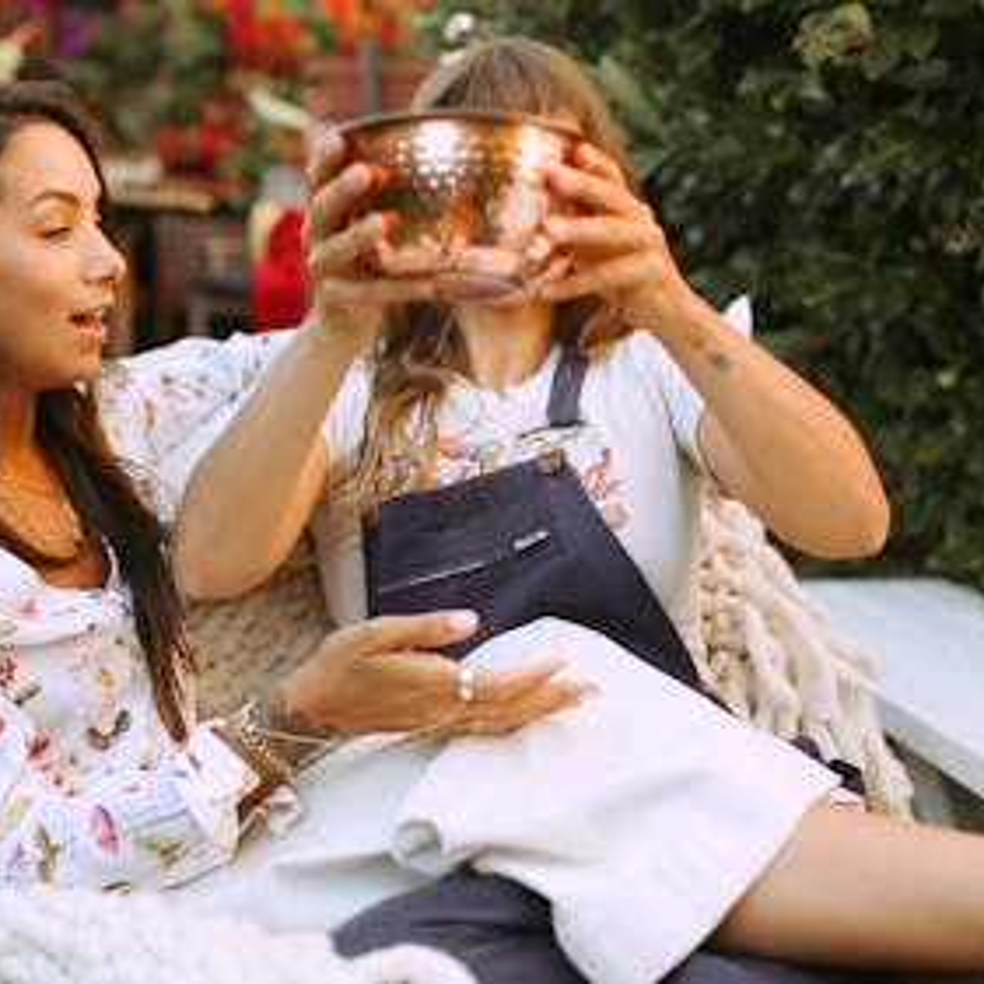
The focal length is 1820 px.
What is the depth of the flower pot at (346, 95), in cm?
438.3
